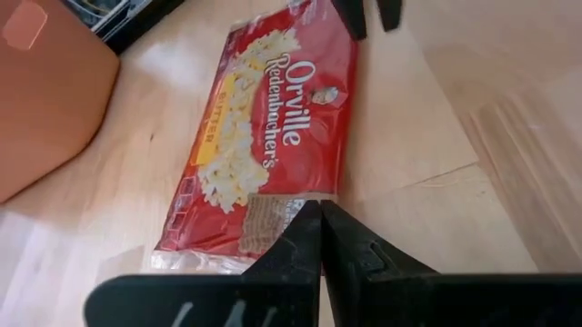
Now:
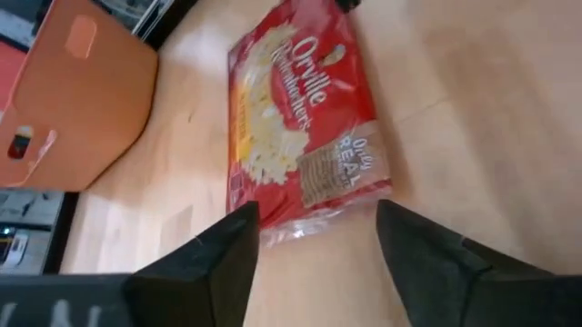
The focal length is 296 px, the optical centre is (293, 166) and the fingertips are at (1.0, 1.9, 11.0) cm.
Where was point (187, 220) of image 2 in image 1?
[136, 263]
